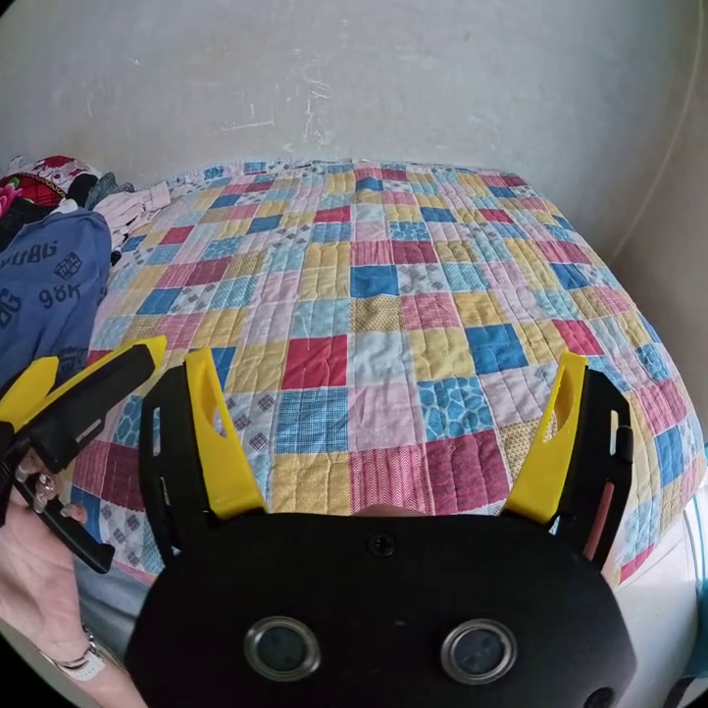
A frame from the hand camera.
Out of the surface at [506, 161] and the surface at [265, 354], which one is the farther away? surface at [506, 161]
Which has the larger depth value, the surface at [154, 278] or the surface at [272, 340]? surface at [154, 278]
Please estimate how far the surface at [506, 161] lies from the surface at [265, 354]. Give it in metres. 0.843
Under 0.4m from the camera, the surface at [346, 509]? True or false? true
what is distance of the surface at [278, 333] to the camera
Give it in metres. 0.317
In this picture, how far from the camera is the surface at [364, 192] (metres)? 0.523
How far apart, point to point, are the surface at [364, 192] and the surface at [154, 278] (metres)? 0.446
